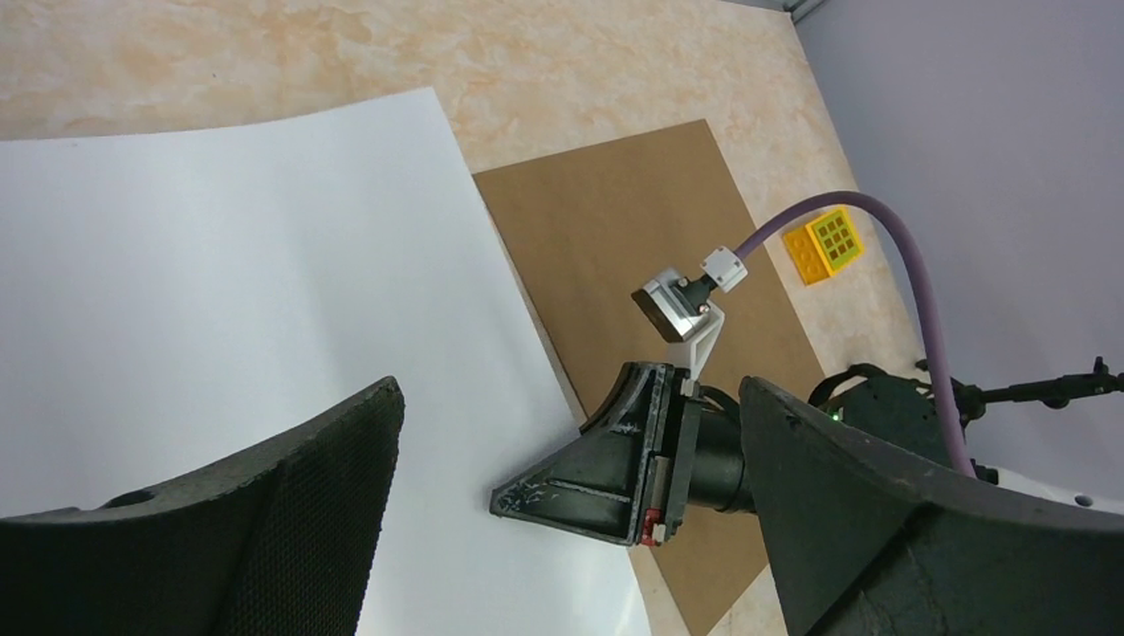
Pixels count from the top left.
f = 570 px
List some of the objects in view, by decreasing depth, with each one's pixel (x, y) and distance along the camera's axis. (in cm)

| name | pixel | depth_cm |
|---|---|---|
| yellow plastic block | [822, 247] | 63.2 |
| brown cardboard sheet | [585, 228] | 48.9 |
| white board | [171, 305] | 31.2 |

